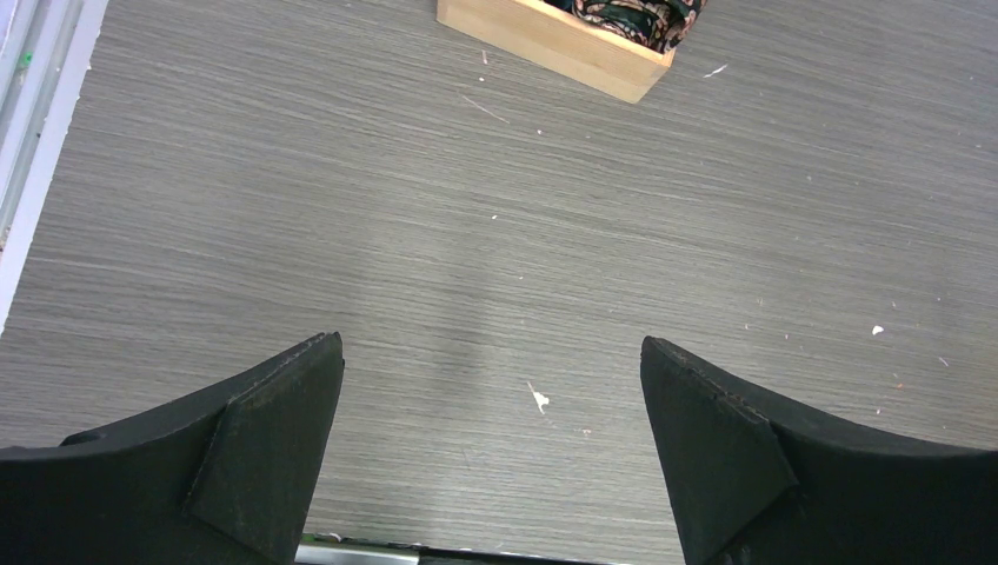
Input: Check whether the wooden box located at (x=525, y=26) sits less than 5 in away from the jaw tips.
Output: No.
